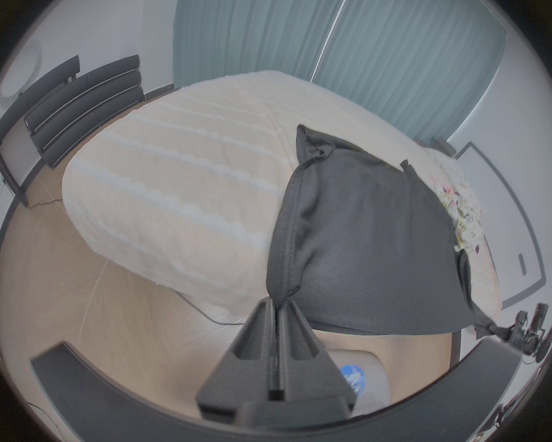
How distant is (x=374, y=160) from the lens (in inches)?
11.85

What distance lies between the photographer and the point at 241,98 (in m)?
0.377

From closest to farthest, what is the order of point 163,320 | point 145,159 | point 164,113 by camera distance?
point 145,159 → point 164,113 → point 163,320

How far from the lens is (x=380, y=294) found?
161 mm

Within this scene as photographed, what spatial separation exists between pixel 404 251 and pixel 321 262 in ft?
0.525

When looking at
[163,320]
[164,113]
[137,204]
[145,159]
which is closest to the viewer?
[137,204]

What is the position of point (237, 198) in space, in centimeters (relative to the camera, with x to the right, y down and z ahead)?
(-4.7, -2.8, 18.2)

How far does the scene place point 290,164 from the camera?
0.246m

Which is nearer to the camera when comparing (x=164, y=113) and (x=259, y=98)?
(x=164, y=113)

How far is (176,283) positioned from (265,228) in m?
0.166

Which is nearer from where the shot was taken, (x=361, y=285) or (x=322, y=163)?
(x=361, y=285)

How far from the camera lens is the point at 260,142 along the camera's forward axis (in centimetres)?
25.9

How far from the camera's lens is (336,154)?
0.271 m

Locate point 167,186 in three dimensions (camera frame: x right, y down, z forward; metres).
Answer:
(-0.134, -0.043, 0.164)

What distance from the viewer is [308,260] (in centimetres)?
15.7

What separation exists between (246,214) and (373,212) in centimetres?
19.6

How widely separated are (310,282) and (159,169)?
0.774ft

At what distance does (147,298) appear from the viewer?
1.315 feet

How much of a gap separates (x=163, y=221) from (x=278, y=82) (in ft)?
2.930

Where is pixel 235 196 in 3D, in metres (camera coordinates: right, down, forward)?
(-0.049, -0.030, 0.183)

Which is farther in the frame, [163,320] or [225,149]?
[163,320]

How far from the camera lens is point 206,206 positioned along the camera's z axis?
0.544 ft

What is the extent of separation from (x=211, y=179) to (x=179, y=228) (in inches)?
2.90
